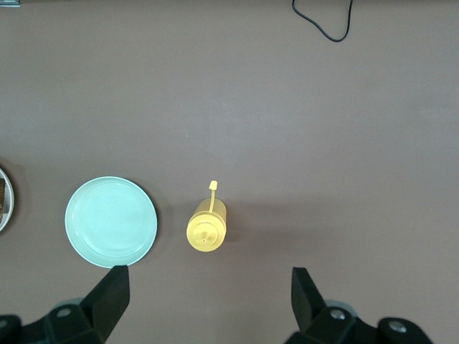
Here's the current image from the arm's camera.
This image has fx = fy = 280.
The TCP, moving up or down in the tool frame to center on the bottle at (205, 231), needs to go 6.2 cm down.
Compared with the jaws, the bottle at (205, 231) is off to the left.
